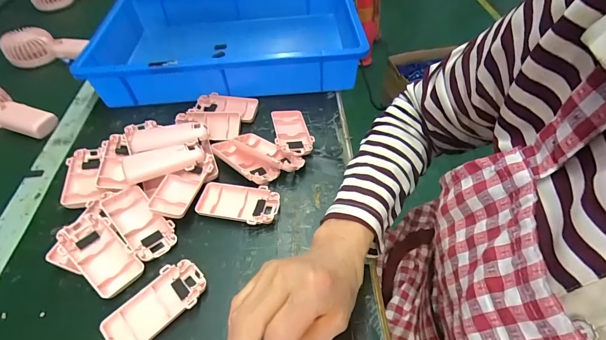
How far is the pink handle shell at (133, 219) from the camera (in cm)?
37.5
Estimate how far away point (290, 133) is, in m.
0.455
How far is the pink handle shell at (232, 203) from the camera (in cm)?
39.4
